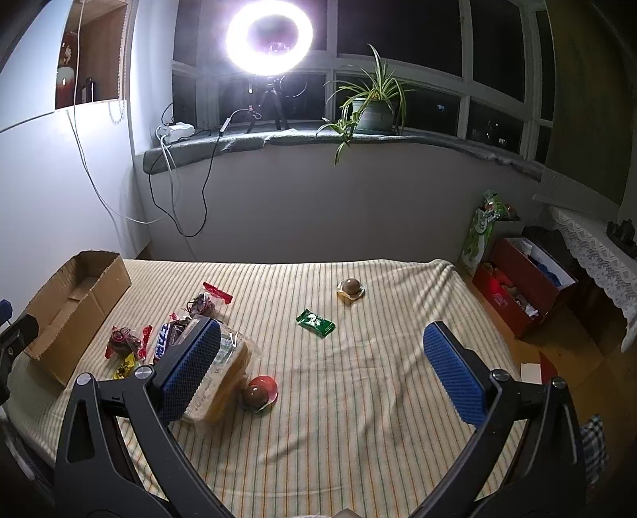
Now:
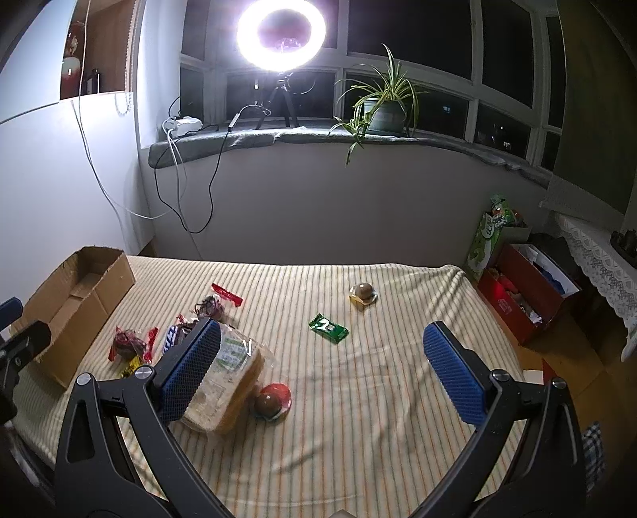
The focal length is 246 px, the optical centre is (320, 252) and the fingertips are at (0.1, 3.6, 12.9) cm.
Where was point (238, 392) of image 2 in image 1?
[224, 383]
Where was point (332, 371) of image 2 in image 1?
[318, 364]
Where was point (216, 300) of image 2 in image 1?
[206, 297]
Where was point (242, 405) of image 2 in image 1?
[229, 396]
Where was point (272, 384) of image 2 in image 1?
[259, 376]
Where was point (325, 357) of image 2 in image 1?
[312, 351]
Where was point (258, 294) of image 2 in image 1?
[248, 291]
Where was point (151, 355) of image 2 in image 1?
[145, 352]
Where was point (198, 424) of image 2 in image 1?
[188, 414]
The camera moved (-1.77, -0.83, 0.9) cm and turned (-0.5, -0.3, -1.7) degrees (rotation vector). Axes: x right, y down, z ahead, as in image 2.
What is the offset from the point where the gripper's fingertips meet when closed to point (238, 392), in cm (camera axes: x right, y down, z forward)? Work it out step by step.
In image 1: (224, 383)
Lens distortion: too large to triangulate
Depth ~ 18.7 cm
Right of the camera ~ -7.5 cm
Down from the camera ~ 12.7 cm
Offset = (right, down, depth) - fingertips = (-7.5, 12.7, 18.7) - (0.1, 3.6, 12.9) = (-7.6, 9.1, 5.8) cm
Between the fingers? no
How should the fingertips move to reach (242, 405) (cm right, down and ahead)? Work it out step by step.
In image 1: (229, 396)
Lens distortion: too large to triangulate
Depth ~ 18.8 cm
Right of the camera ~ -7.3 cm
Down from the camera ~ 14.3 cm
Offset = (right, down, depth) - fingertips = (-7.3, 14.3, 18.8) - (0.1, 3.6, 12.9) = (-7.4, 10.7, 5.9) cm
Between the fingers? no
